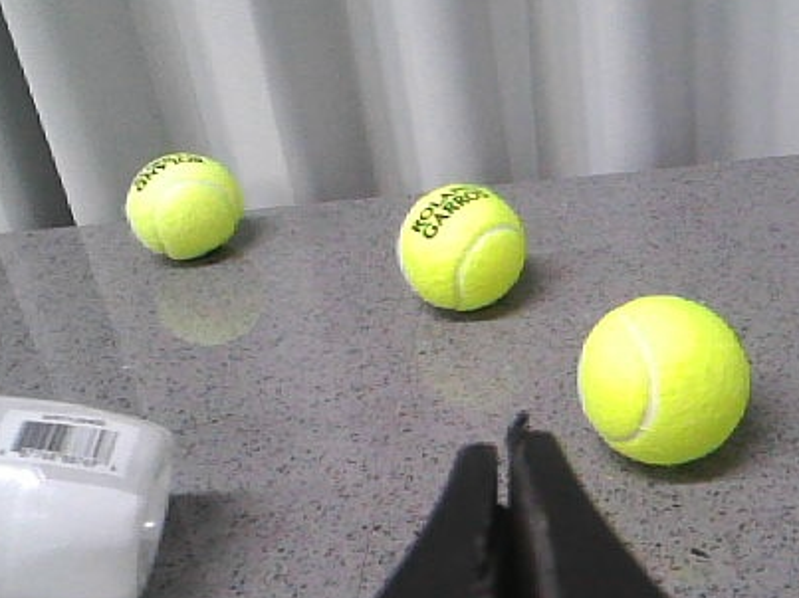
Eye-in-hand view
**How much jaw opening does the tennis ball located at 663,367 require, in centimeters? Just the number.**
6.6

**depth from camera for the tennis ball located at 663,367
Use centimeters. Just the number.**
36.3

